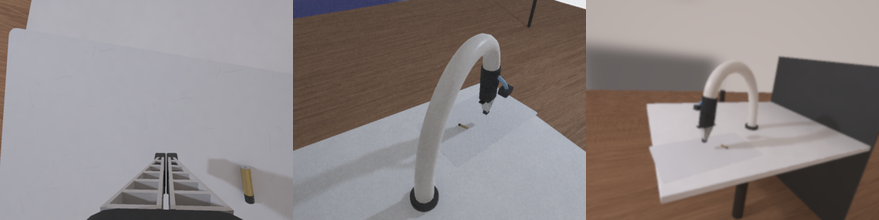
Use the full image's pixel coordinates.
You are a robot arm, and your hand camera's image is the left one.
The battery seen at (247,184): lateral and vertical shift needed to align the TCP? Round it. Reply in plain English.
Answer:
Go 4 in to the right and 2 in down.
